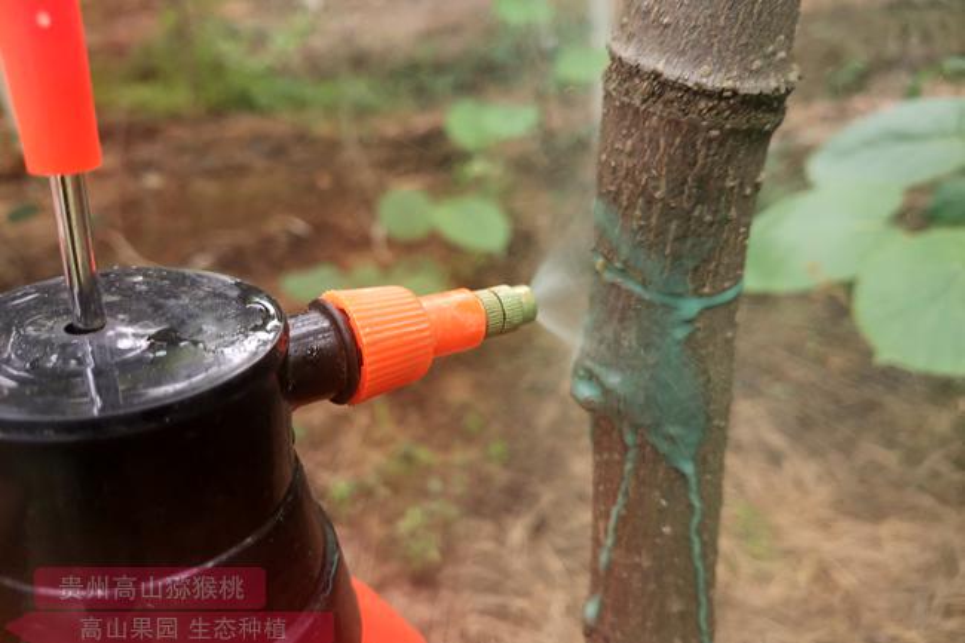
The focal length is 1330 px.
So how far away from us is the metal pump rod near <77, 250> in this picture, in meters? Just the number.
0.299
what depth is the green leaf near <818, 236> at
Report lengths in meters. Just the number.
0.653
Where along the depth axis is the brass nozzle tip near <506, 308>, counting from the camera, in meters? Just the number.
0.368
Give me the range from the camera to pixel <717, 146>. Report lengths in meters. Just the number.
0.370
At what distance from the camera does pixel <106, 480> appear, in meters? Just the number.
0.283
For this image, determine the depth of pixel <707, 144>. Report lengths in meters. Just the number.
0.370
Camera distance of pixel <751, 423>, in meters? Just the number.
0.749
